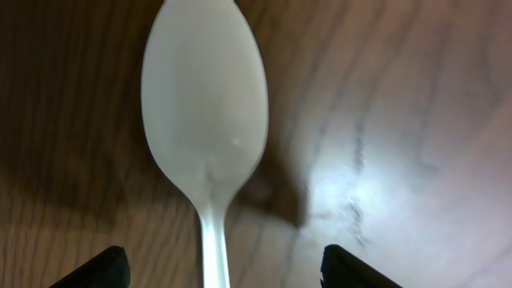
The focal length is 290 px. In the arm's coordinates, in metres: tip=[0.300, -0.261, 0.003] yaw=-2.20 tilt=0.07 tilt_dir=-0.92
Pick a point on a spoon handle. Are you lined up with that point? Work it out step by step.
Spoon handle: pixel (215, 266)
Spot straight below the gripper: (218, 243)
Gap right in the picture ≈ -0.001 m
Gap up in the picture ≈ -0.012 m
Picture right, in the arm's axes = (cos(yaw), sin(yaw)) = (cos(-2.20), sin(-2.20)) = (-0.589, -0.808)
Picture up, in the arm's axes = (-sin(yaw), cos(yaw)) = (0.808, -0.589)
Move = gap right · picture right + gap up · picture up = -0.001 · (-0.589, -0.808) + (-0.012) · (0.808, -0.589) = (-0.009, 0.008) m
Target = tip + move = (0.300, -0.261) + (-0.009, 0.008) = (0.291, -0.253) m
Distance to move = √((-0.009)² + 0.008²) = 0.012 m
Lined up (within 0.02 m)? 0.012 < 0.02, so yes
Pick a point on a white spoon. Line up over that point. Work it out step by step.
White spoon: pixel (205, 112)
Spot straight below the gripper: (218, 243)
Gap right in the picture ≈ -0.004 m
Gap up in the picture ≈ 0.048 m
Picture right, in the arm's axes = (cos(yaw), sin(yaw)) = (cos(-2.20), sin(-2.20)) = (-0.589, -0.808)
Picture up, in the arm's axes = (-sin(yaw), cos(yaw)) = (0.808, -0.589)
Move = gap right · picture right + gap up · picture up = -0.004 · (-0.589, -0.808) + 0.048 · (0.808, -0.589) = (0.041, -0.025) m
Target = tip + move = (0.300, -0.261) + (0.041, -0.025) = (0.341, -0.286) m
Distance to move = √(0.041² + (-0.025)²) = 0.048 m
Lined up to begin with (within 0.02 m)? 0.048 ≥ 0.02, so no
